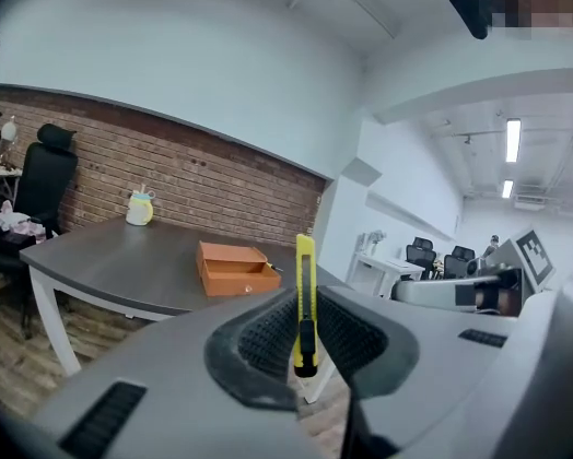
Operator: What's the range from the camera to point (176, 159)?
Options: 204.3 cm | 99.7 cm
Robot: 99.7 cm
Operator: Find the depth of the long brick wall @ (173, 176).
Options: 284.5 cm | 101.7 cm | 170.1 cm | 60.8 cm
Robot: 101.7 cm
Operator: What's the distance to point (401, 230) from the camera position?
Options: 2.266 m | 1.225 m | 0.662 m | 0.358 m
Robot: 2.266 m
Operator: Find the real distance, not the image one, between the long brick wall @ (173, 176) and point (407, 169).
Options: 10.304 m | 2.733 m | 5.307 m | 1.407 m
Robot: 2.733 m
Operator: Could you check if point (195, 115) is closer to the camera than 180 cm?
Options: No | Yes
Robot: Yes
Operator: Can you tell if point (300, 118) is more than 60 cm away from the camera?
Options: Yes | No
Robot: Yes
